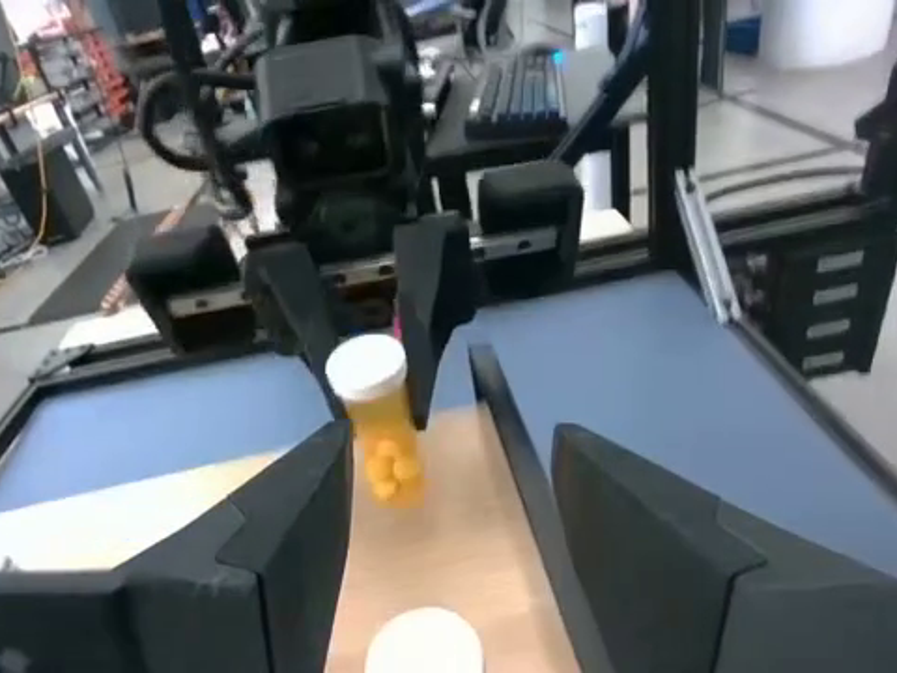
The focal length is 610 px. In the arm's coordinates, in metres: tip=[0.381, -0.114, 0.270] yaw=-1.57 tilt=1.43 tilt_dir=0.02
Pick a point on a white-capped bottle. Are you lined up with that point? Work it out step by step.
White-capped bottle: at (423, 642)
Spot straight below the gripper: (486, 643)
Gap right in the image ~ -0.014 m
Gap up in the image ~ 0.001 m
Image right, in the arm's axes = (cos(yaw), sin(yaw)) = (cos(-1.57), sin(-1.57)) = (0.001, -1.000)
Image up, in the arm's axes = (-sin(yaw), cos(yaw)) = (1.000, 0.001)
Move = gap right * image right + gap up * image up = -0.014 * (0.001, -1.000) + 0.001 * (1.000, 0.001) = (0.001, 0.014) m
Goal = tip + move = (0.381, -0.114) + (0.001, 0.014) = (0.382, -0.100) m
Length of the move = sqrt(0.001**2 + 0.014**2) = 0.014 m
Lined up (within 0.02 m)? 0.014 < 0.02, so yes
